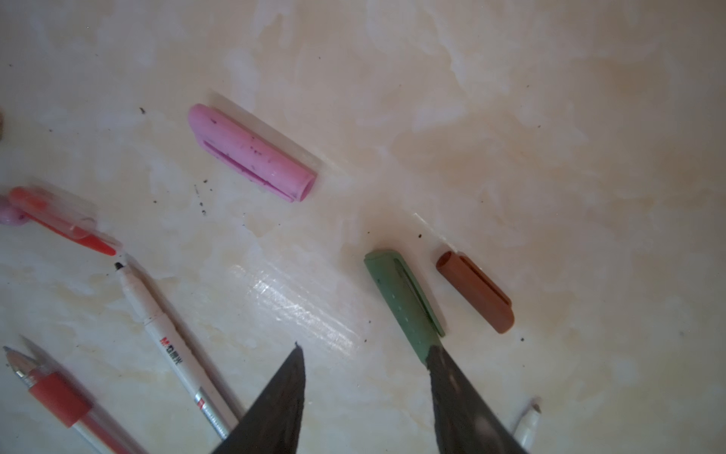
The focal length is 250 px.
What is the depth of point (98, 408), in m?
0.151
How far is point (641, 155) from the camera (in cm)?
11.1
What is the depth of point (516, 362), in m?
0.131
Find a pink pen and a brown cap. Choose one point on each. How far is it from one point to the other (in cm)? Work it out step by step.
Pink pen: pixel (268, 167), depth ≈ 10.8 cm
Brown cap: pixel (457, 268), depth ≈ 11.6 cm
Offset in the image plane ≈ 9.4 cm
Depth offset = 11.6 − 10.8 = 0.8 cm
Distance = √(offset in the image plane² + depth offset²) = √(9.4² + 0.8²) = 9.4 cm
